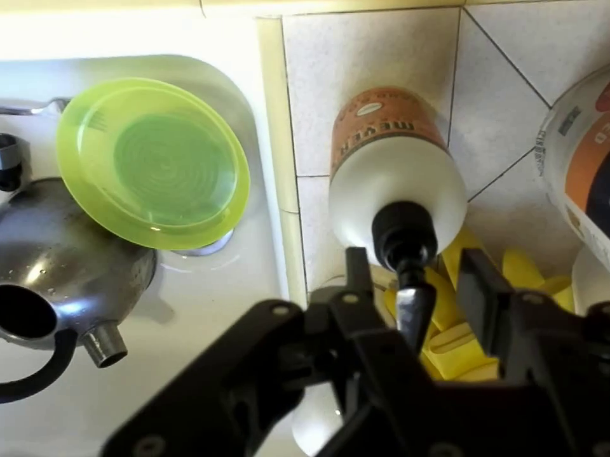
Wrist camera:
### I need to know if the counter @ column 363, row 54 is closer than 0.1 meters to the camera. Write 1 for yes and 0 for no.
0

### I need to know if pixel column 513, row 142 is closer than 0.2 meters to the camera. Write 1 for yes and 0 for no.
0

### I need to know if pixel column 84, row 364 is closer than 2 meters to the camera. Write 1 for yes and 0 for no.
1

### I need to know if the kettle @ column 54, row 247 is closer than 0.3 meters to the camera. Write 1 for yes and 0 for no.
0

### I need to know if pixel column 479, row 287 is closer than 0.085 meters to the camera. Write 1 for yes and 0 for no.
0

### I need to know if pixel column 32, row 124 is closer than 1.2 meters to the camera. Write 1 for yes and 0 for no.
1

